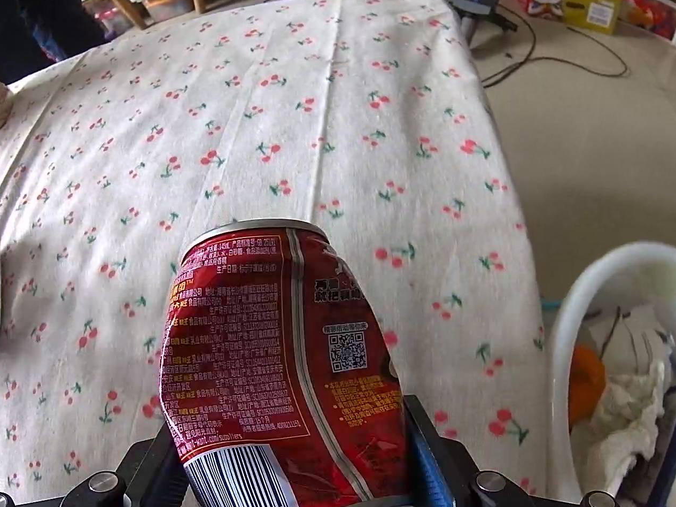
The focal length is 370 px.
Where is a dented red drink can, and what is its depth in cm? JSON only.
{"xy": [281, 394], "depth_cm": 8.5}
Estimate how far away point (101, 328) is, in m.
0.201
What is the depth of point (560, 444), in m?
0.113
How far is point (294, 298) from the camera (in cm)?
9.3
